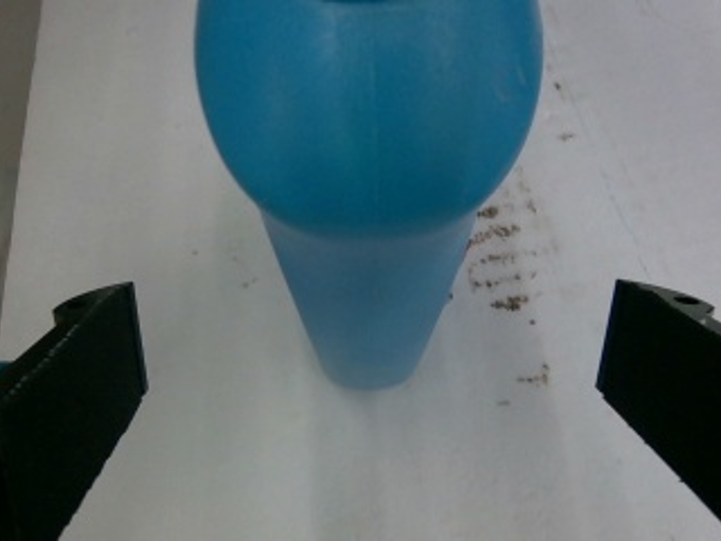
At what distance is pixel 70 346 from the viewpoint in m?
0.071

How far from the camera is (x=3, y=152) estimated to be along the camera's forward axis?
92.6 centimetres

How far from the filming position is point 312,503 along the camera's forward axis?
191 millimetres

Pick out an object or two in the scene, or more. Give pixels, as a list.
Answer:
- bottle (370, 170)

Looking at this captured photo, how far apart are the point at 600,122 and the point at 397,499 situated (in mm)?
205

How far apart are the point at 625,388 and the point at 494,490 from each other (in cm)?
11.6

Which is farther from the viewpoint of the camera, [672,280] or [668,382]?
[672,280]

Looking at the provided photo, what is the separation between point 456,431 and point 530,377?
3.9cm

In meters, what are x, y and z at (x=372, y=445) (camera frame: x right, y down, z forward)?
(0.005, 0.071, 0.199)

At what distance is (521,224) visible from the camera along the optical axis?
23.6 cm

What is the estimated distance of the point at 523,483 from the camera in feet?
0.639

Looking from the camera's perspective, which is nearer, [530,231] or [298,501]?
[298,501]

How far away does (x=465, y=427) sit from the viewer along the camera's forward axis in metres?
0.202

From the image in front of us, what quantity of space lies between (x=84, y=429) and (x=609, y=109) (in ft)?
0.897

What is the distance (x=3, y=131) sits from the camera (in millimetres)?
944

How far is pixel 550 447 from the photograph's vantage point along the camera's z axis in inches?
7.87

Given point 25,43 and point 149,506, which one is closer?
point 149,506

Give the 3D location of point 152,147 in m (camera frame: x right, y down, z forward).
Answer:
(-0.113, -0.066, 0.254)
